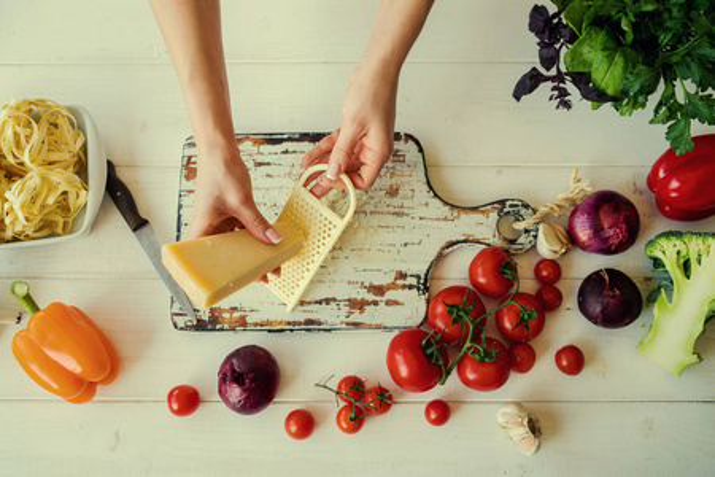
the kitchen knife @ (143, 234) width:
2.0 centimeters
longest side of the orange bell pepper @ (64, 349):
13.0 centimeters
longest side of the block of cheese @ (226, 261):
11.7 centimeters
lens-to-kitchen knife @ (143, 234) distance:
74.4 centimeters
